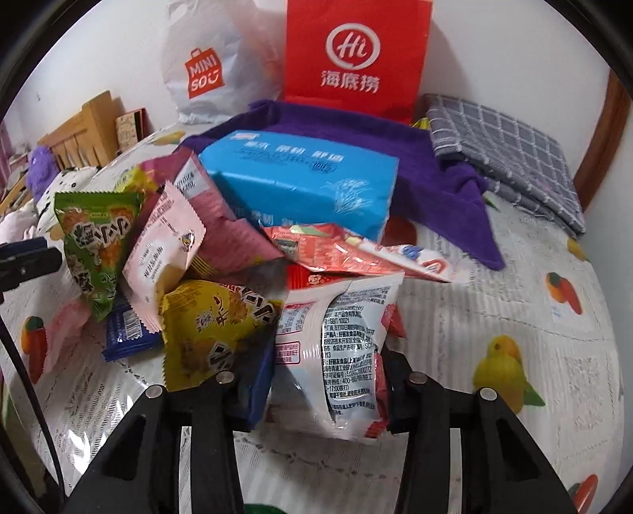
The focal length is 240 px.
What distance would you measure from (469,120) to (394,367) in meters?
0.46

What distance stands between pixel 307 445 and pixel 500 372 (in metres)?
0.13

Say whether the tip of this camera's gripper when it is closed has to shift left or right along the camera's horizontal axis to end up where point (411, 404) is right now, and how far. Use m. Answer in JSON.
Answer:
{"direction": "right", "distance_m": 0.028}

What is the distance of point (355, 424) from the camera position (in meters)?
0.08

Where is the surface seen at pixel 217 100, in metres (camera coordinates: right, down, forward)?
(-0.195, -0.314, 0.343)

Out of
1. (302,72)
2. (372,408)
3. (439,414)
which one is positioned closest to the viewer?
(439,414)

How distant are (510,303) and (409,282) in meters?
0.10

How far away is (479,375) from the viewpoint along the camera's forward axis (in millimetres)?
123

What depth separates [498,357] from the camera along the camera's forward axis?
0.427 feet

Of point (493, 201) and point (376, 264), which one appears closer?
point (376, 264)

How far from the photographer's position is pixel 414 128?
0.32m

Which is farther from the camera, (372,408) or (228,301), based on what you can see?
(228,301)

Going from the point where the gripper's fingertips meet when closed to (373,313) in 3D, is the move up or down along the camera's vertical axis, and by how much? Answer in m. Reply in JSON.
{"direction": "up", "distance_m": 0.018}

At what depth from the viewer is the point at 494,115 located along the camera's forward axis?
31.8 cm

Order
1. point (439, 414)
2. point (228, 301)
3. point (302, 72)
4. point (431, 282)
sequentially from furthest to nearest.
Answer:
point (302, 72) → point (431, 282) → point (228, 301) → point (439, 414)

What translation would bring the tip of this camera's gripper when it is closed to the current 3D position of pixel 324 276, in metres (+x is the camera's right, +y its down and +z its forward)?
(0.000, -0.032, 0.005)

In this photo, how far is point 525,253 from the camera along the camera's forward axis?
20.6 cm

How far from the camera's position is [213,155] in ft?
0.52

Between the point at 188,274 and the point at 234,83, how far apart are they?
39.6 centimetres

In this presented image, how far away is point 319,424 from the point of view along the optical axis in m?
0.08

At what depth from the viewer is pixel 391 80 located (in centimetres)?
28.4

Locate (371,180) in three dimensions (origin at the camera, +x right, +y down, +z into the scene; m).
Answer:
(0.031, -0.055, 0.142)

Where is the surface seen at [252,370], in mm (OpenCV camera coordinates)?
(-24, 36, 78)

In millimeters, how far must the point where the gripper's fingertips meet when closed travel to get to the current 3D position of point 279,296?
42

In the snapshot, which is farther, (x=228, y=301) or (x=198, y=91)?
(x=198, y=91)

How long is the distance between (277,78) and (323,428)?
19.98 inches

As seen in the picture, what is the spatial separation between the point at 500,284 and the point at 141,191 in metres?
0.30
